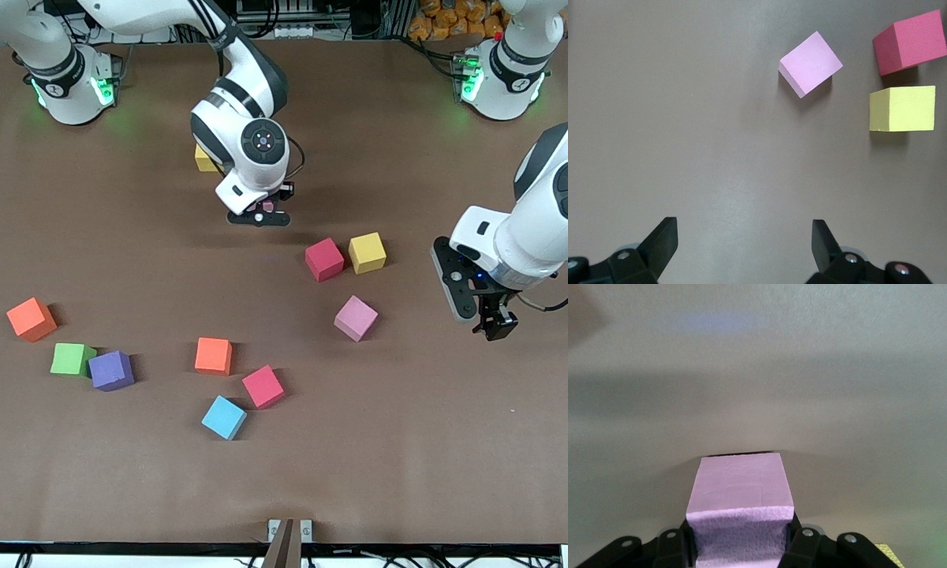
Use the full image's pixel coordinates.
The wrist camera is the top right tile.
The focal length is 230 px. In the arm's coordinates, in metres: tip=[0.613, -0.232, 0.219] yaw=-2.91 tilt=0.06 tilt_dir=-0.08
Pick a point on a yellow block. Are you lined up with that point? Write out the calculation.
Yellow block: at (900, 108)
Where the gripper would land: (761, 172)
Offset right in the image ~ 0.194 m
Offset up in the image ~ 0.097 m
Image right, in the arm's axes = (cos(yaw), sin(yaw)) = (cos(-2.91), sin(-2.91)) = (-0.973, -0.230)
Image up, in the arm's axes = (-sin(yaw), cos(yaw)) = (0.230, -0.973)
Move = offset right * image right + offset up * image up = 0.194 * (-0.973, -0.230) + 0.097 * (0.230, -0.973) = (-0.166, -0.139) m
Goal = tip + move = (0.613, -0.232) + (-0.166, -0.139) = (0.447, -0.371) m
Distance to move = sqrt((-0.166)**2 + (-0.139)**2) = 0.217 m
Lined up (within 0.02 m)? 0.217 >= 0.02, so no
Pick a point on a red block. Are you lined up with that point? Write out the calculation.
Red block: at (911, 41)
Where the gripper would land: (761, 172)
Offset right in the image ~ 0.207 m
Offset up in the image ~ 0.184 m
Image right, in the arm's axes = (cos(yaw), sin(yaw)) = (cos(-2.91), sin(-2.91)) = (-0.973, -0.230)
Image up, in the arm's axes = (-sin(yaw), cos(yaw)) = (0.230, -0.973)
Move = offset right * image right + offset up * image up = 0.207 * (-0.973, -0.230) + 0.184 * (0.230, -0.973) = (-0.159, -0.227) m
Goal = tip + move = (0.613, -0.232) + (-0.159, -0.227) = (0.454, -0.459) m
Distance to move = sqrt((-0.159)**2 + (-0.227)**2) = 0.277 m
Lined up (within 0.02 m)? 0.277 >= 0.02, so no
